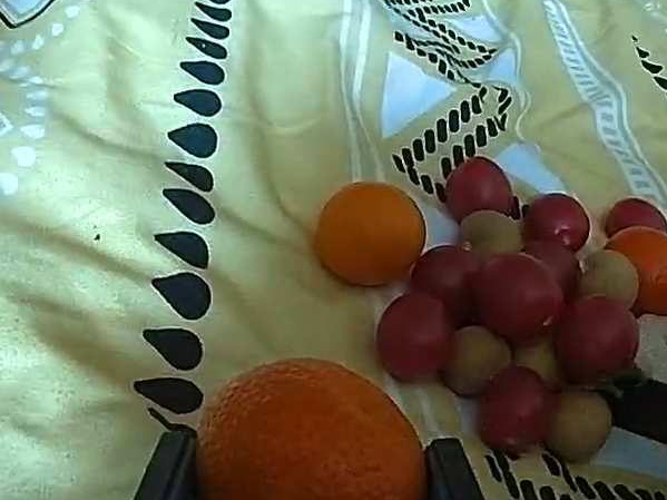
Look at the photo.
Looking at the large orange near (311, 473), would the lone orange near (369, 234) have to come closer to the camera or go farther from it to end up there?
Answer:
closer
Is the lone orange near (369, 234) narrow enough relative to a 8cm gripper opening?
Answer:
yes
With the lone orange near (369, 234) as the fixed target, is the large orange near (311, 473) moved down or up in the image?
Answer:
up
